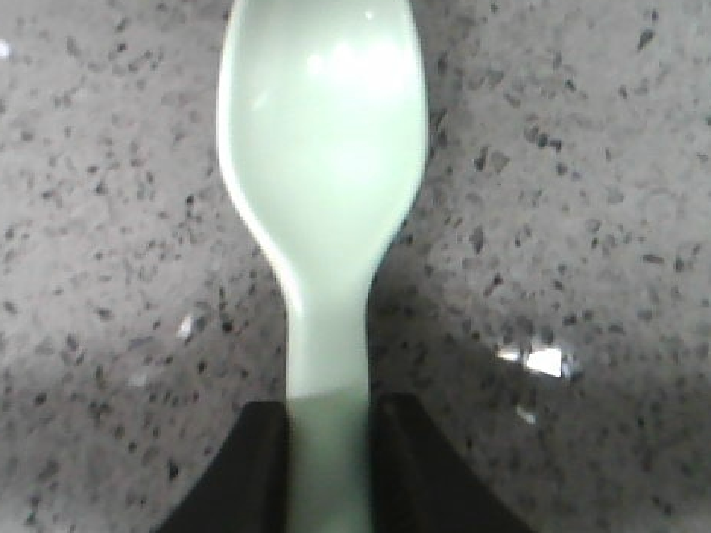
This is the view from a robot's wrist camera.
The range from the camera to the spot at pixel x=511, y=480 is 5.1in.
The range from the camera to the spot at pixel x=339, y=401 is 4.5in.
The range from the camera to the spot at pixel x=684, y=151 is 5.0in.
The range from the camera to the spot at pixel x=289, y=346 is 4.7in.
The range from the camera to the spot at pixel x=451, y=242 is 5.0in.
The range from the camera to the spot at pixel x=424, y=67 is 4.9in.
